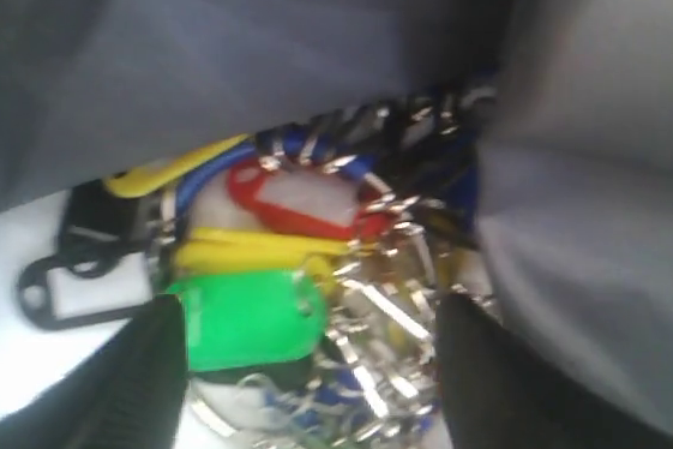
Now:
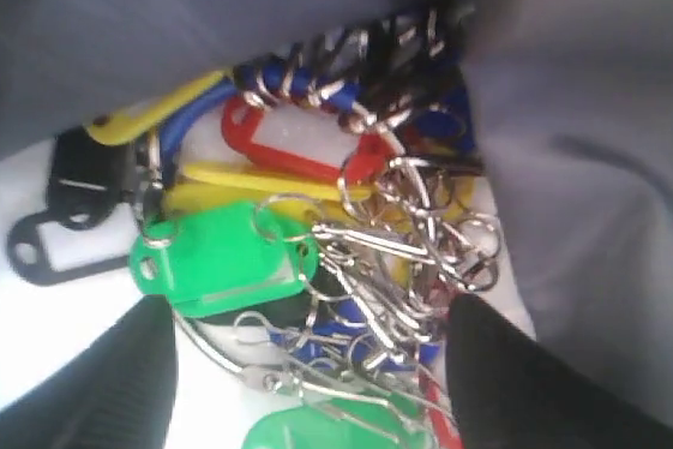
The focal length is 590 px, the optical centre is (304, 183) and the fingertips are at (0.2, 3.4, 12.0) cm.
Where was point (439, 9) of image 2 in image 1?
[456, 92]
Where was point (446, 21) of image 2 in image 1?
[457, 108]
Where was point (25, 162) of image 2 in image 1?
[37, 211]
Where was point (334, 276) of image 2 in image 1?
[335, 344]
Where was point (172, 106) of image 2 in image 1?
[191, 164]
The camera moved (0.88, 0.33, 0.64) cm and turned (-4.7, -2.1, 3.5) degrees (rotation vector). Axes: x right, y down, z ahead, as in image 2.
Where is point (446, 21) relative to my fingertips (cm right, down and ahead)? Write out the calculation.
Match in image 1: (457, 108)
Lens distortion: small
Corrected for the turn = (457, 108) rotated by (4.7, 2.1, -3.5) degrees = (476, 47)
Disparity in x = 476 - 446 = 30 px
Pixels from centre = 476 - 304 = 172 px
Depth = (focal length * move right - pixels from centre * move ahead) / disparity = (590 * 0.88 - 172 * 0.64) / 30 = (519.2 - 110.08) / 30 = 409.12 / 30 = 13.6 cm
Right of the camera = (x - centre x) * depth / focal length = (446 - 304) * 13.6 / 590 = 3.3 cm
Down from the camera = (y - centre y) * depth / focal length = (21 - 183) * 13.6 / 590 = -3.7 cm
From the fingertips = (right, down, depth) - fingertips = (3.3, -3.7, 13.6) - (0.2, 3.4, 12.0) = (3.1, -7.1, 1.6) cm
Between the fingers? no
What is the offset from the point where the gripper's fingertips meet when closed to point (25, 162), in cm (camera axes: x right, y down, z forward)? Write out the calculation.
Match in image 1: (37, 211)
Lens distortion: small
Corrected for the turn = (37, 211) rotated by (4.7, 2.1, -3.5) degrees = (64, 178)
Disparity in x = 64 - 25 = 39 px
Pixels from centre = 64 - 304 = -240 px
Depth = (focal length * move right - pixels from centre * move ahead) / disparity = (590 * 0.88 - (-240) * 0.64) / 39 = (519.2 - (-153.6)) / 39 = 672.8 / 39 = 17.3 cm
Right of the camera = (x - centre x) * depth / focal length = (25 - 304) * 17.3 / 590 = -8.2 cm
Down from the camera = (y - centre y) * depth / focal length = (162 - 183) * 17.3 / 590 = -0.6 cm
From the fingertips = (right, down, depth) - fingertips = (-8.2, -0.6, 17.3) - (0.2, 3.4, 12.0) = (-8.4, -4.0, 5.3) cm
Between the fingers? no
